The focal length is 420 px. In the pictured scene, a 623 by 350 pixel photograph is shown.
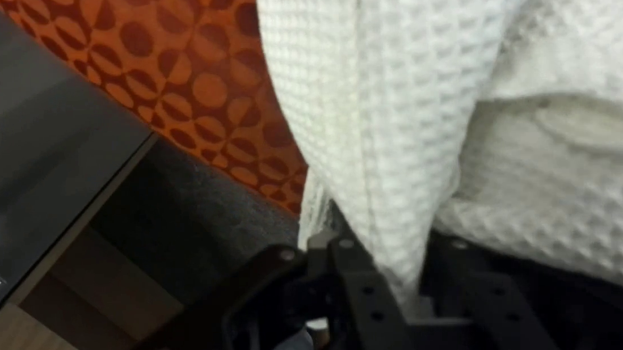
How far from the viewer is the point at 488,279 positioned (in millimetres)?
106

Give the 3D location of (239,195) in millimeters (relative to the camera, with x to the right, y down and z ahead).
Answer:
(-236, 69, 1360)

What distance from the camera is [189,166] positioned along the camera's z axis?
4.317 ft

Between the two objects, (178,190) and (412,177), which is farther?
(178,190)

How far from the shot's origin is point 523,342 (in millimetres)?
81

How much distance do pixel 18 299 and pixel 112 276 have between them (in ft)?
3.099

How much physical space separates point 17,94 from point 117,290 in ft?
3.284

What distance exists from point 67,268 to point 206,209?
0.508 metres

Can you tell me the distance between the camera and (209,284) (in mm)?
106

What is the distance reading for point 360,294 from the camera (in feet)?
0.311

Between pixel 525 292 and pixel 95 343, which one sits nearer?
pixel 525 292

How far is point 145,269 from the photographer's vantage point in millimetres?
1586

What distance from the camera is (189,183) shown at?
4.434 feet

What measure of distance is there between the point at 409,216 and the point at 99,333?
4.952ft

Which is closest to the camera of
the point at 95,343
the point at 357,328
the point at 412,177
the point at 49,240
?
the point at 357,328

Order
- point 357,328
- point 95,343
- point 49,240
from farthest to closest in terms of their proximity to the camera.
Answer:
1. point 95,343
2. point 49,240
3. point 357,328

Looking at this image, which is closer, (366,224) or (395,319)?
(395,319)

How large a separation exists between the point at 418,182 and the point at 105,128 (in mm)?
887

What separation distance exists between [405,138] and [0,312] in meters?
0.690

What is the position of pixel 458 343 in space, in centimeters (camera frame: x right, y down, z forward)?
(3.1, 3.6, 9.1)

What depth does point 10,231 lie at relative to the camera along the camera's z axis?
63.0 cm

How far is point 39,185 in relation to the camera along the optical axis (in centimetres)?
69.7

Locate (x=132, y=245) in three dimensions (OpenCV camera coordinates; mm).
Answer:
(-669, 265, 1531)
